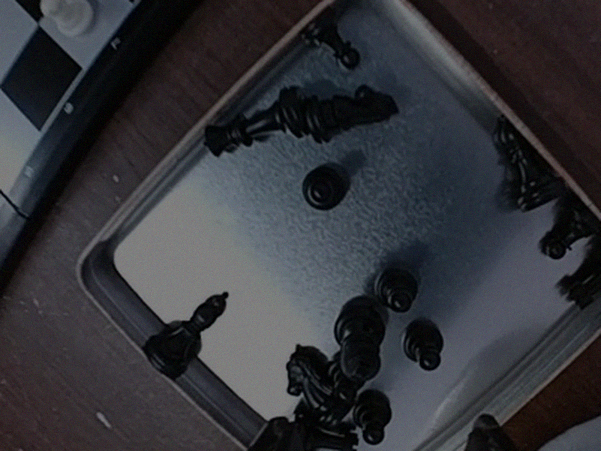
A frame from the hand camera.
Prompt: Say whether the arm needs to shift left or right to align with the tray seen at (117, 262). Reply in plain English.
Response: Left, that's it.

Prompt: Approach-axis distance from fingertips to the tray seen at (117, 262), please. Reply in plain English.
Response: About 9.4 centimeters, forward only.

